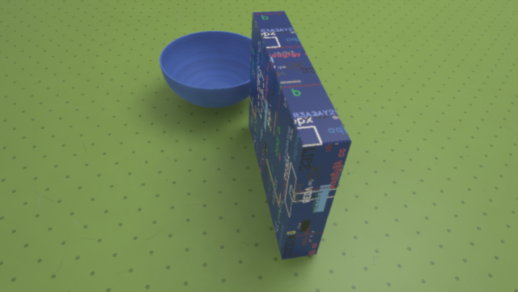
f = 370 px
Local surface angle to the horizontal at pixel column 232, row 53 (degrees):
61
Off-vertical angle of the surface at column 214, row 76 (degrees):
57
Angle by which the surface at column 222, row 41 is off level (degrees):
77
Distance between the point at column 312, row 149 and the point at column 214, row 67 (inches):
11.0
